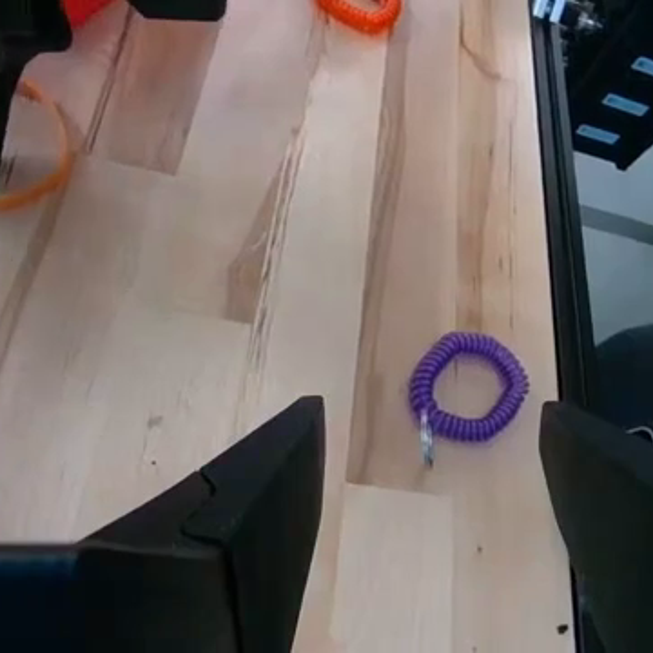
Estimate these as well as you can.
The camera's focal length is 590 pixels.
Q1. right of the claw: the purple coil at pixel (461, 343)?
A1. yep

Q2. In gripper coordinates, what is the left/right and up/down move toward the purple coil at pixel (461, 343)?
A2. right by 1.0 inches and down by 1.4 inches

